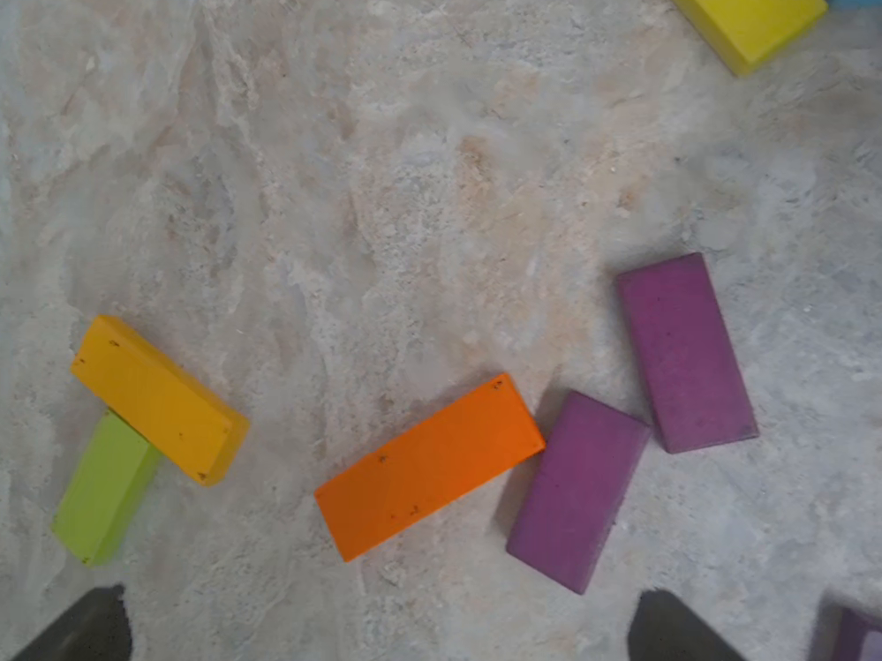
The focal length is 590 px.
Operator: How far do I shift left or right to line up with the orange block at pixel [478, 437] in inches?
Robot: Lining my fingers up with the orange block at pixel [478, 437] takes a sideways move of 1.4 in to the right.
Operator: Straight-line distance, gripper fingertips to the purple block at pixel [690, 371] in inches?
Robot: Measured at the fingertips, my distance to the purple block at pixel [690, 371] is 5.7 in.
Operator: How far must the end effector move forward until its tips are level with the orange block at pixel [478, 437] in inches?
Robot: The along-axis distance from the fingertips to the orange block at pixel [478, 437] works out to 4.1 in.
Operator: Should the jaws be shifted right to match up with the yellow-orange block at pixel [125, 371]? True or false?
Robot: false
Operator: What's the z-distance of the yellow-orange block at pixel [125, 371] from the camera in inches?
Robot: Relative to the camera, the yellow-orange block at pixel [125, 371] sits at a depth of 10.5 in.
